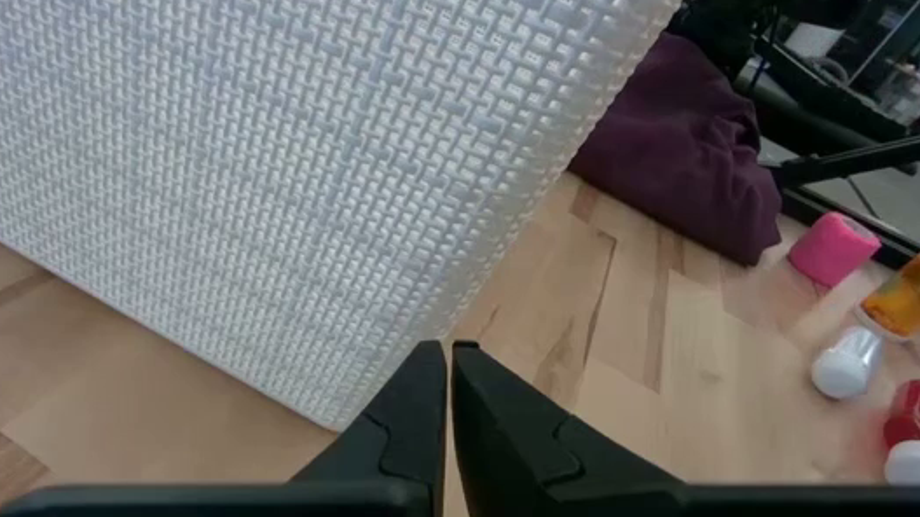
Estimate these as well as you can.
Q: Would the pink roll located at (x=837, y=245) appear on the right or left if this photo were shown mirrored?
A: Left.
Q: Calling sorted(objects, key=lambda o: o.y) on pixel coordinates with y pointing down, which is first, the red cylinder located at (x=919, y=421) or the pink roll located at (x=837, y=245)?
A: The pink roll.
